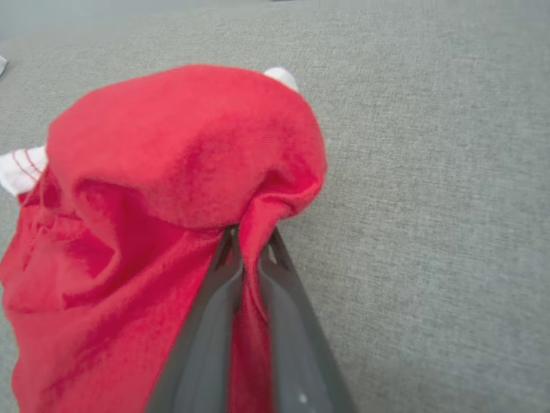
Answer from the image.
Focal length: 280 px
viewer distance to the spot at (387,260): 13 centimeters
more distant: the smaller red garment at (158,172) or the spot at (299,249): the spot at (299,249)
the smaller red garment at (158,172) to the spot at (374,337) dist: 11 centimeters
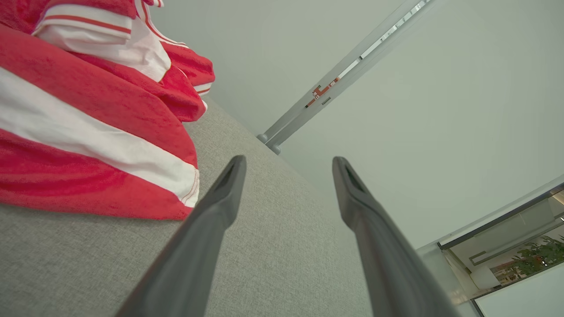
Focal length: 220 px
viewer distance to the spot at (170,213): 20 centimeters
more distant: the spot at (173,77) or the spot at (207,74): the spot at (207,74)
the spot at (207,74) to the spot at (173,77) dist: 7 centimeters
